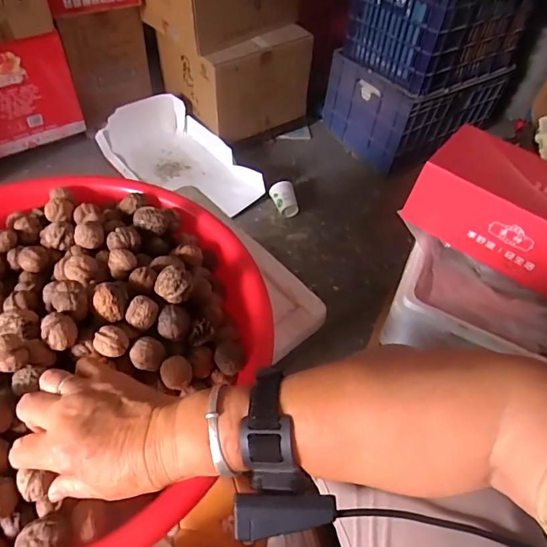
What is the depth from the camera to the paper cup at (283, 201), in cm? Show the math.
Edge pixels: (278, 181), (291, 217)
Actual span across the line of sight ≈ 11.1 cm
Span in the image = √((291 − 278)² + (217 − 181)²) = 38 px
Focal length ≈ 430 px
Depth = focal length × actual span / span in the image = 430 × 11.1 / 38 = 125.6 cm
